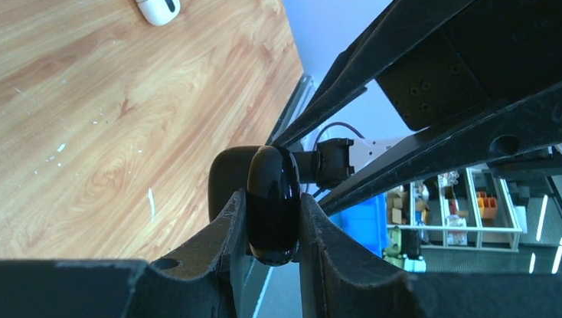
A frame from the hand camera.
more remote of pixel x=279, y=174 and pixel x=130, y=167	Pixel x=130, y=167.
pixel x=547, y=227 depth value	390.5 cm.
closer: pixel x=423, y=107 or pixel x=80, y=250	Pixel x=423, y=107.
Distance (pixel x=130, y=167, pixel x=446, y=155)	28.5 cm.
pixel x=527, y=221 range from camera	401.2 cm.
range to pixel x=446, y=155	12.9 cm.
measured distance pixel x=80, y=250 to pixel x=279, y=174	22.1 cm.
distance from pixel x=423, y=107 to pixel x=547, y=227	491.0 cm.
